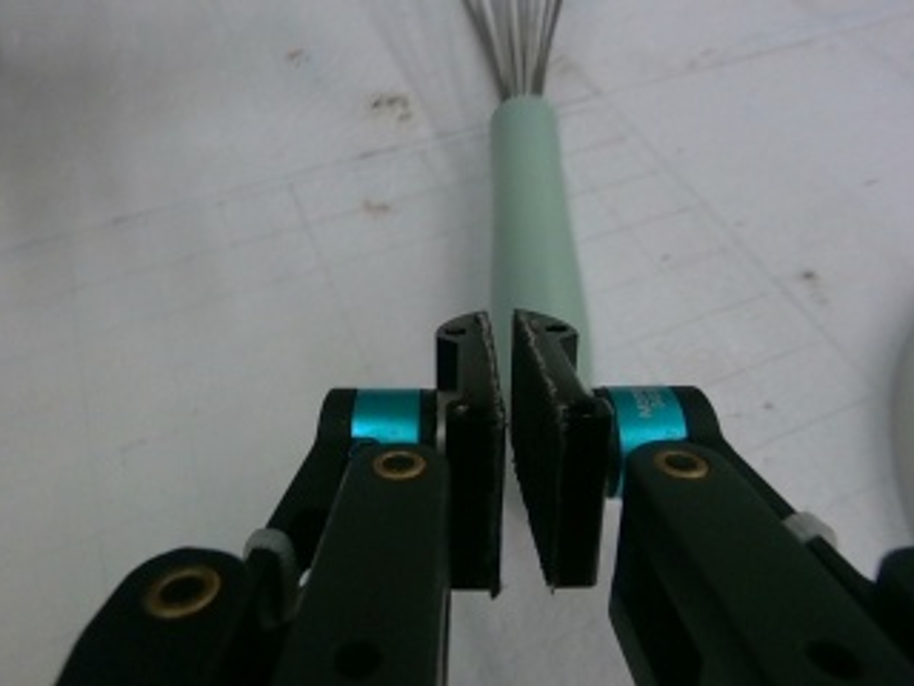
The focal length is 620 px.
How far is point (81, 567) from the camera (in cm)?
13.9
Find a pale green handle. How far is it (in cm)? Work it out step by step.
Location: (535, 267)
Opposite edges: (496, 243), (573, 238)
Span in the image = √((573 - 496)² + (243 - 238)²) = 77 px
Physical span ≈ 2.2 cm
Distance from the camera = focal length · physical span / span in the image = 620 · 2.2 / 77 = 17.7 cm
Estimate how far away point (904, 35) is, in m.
0.272
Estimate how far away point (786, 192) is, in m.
0.213
